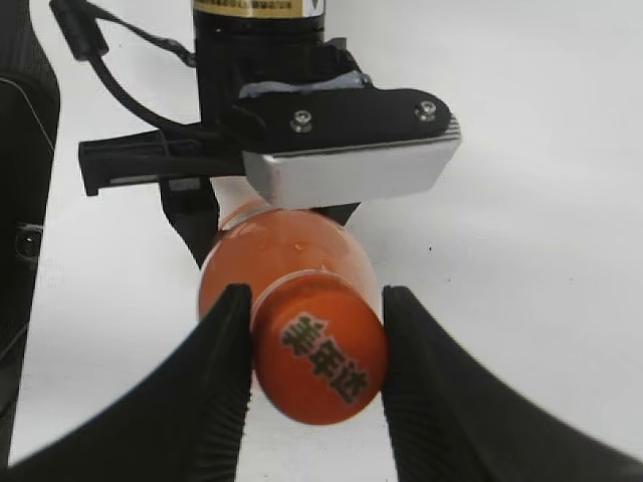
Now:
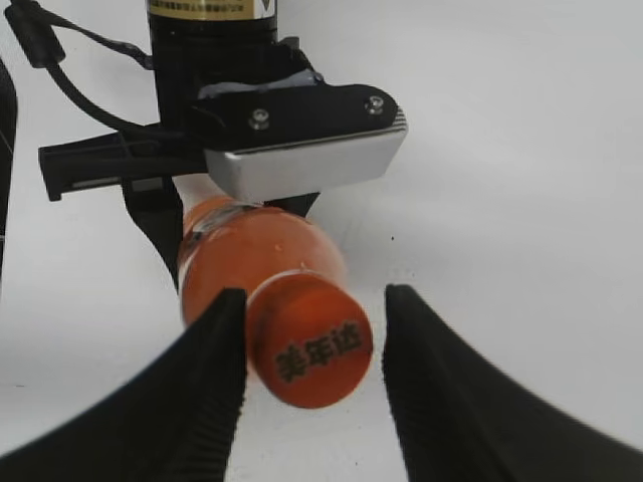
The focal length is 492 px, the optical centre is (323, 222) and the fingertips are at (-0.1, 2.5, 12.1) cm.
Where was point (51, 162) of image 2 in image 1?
[90, 156]
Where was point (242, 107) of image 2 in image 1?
[284, 108]
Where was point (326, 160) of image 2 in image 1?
[370, 167]
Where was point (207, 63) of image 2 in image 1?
[251, 63]
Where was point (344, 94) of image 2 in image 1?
[392, 99]
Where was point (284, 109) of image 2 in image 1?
[328, 112]
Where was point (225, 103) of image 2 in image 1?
[266, 103]
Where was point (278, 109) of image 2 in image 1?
[322, 112]
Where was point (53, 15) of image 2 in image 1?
[98, 8]
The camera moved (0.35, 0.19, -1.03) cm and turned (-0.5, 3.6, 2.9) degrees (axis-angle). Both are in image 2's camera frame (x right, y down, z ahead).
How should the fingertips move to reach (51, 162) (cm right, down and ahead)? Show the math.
Same point in image 1: (90, 156)
Lens distortion: small
Without the rotation = (90, 156) rotated by (0.5, -3.6, -2.9) degrees = (47, 162)
Disparity in x = 47 − 51 = -4 px, too small to triangulate
Depth by eye ≈ 21.3 cm
Right of the camera = (x − centre x) × depth / focal length = (51 − 323) × 21.3 / 492 = -11.8 cm
Down from the camera = (y − centre y) × depth / focal length = (162 − 222) × 21.3 / 492 = -2.6 cm
From the fingertips = (right, down, depth) − fingertips = (-11.8, -2.6, 21.3) − (-0.1, 2.5, 12.1) = (-11.7, -5.1, 9.2) cm
Is that point where the fingertips would close? no
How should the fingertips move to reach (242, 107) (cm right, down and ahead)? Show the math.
Same point in image 1: (284, 108)
Lens distortion: small
Without the rotation = (284, 108) rotated by (0.5, -3.6, -2.9) degrees = (247, 106)
Disparity in x = 247 − 242 = 5 px, too small to triangulate
Depth by eye ≈ 16.2 cm
Right of the camera = (x − centre x) × depth / focal length = (242 − 323) × 16.2 / 492 = -2.7 cm
Down from the camera = (y − centre y) × depth / focal length = (107 − 222) × 16.2 / 492 = -3.8 cm
From the fingertips = (right, down, depth) − fingertips = (-2.7, -3.8, 16.2) − (-0.1, 2.5, 12.1) = (-2.6, -6.3, 4.1) cm
Is that point where the fingertips would close? no
